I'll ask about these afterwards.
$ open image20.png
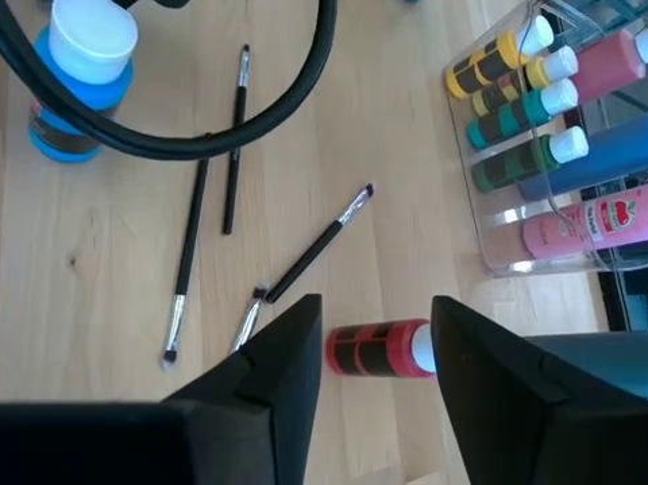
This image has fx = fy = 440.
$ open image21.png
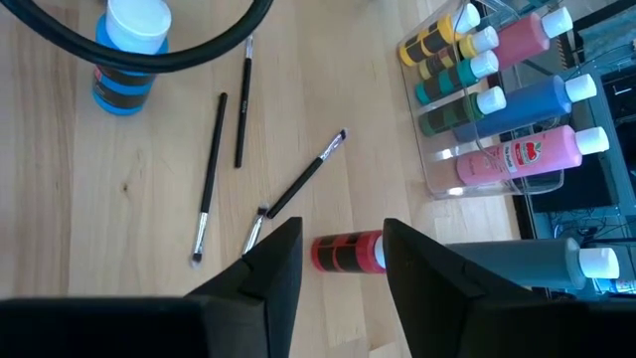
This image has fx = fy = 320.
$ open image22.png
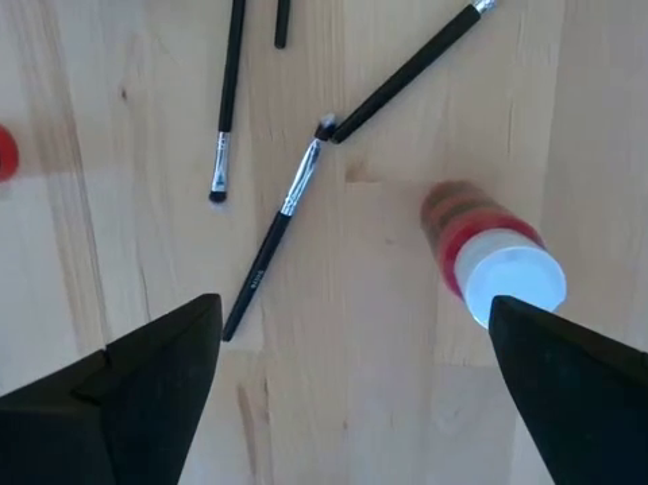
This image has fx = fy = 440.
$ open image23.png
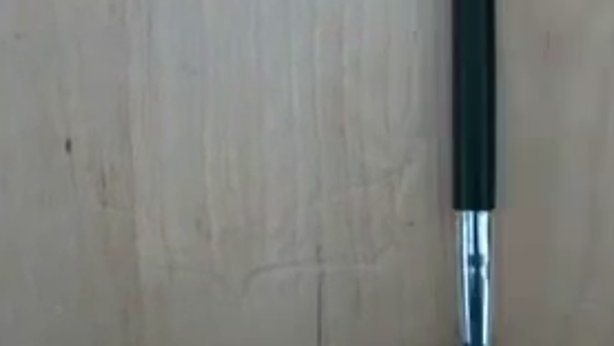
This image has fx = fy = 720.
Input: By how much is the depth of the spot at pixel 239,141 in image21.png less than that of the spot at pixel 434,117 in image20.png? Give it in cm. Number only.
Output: 15
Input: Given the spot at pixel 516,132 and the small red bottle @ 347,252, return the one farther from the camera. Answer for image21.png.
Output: spot at pixel 516,132
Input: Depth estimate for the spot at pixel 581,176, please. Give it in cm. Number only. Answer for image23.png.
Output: 8
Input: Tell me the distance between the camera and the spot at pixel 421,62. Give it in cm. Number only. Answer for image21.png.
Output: 43
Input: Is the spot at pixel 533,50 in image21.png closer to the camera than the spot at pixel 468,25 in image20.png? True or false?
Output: true
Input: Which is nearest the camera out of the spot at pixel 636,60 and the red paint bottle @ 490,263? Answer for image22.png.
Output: red paint bottle @ 490,263
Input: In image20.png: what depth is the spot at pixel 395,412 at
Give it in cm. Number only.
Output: 32
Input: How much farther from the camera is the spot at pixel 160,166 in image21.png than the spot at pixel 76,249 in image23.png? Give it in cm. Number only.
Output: 15
